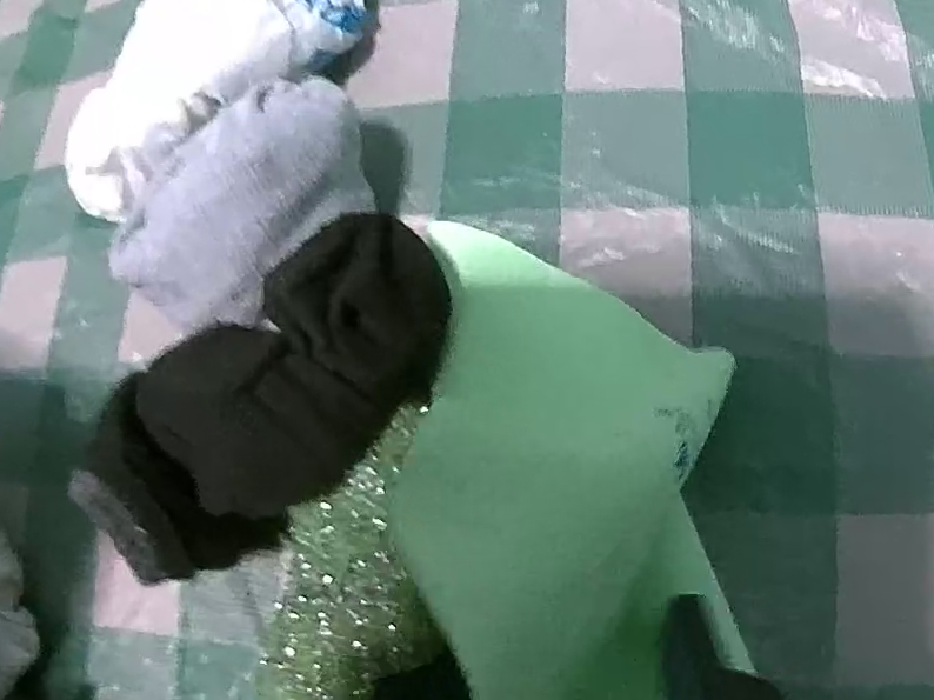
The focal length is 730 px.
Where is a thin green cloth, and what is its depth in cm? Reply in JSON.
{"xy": [547, 544], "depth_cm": 11.9}
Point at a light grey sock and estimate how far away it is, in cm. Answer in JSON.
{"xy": [273, 166], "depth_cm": 12.2}
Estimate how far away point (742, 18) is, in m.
0.161
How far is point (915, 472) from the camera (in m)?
0.139
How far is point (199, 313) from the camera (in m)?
0.127
